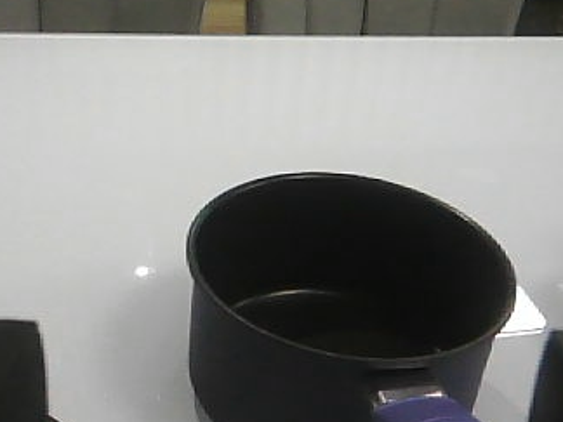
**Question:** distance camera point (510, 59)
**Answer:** 981 mm.

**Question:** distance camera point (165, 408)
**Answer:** 452 mm.

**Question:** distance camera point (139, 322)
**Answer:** 510 mm.

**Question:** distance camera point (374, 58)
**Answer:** 940 mm.

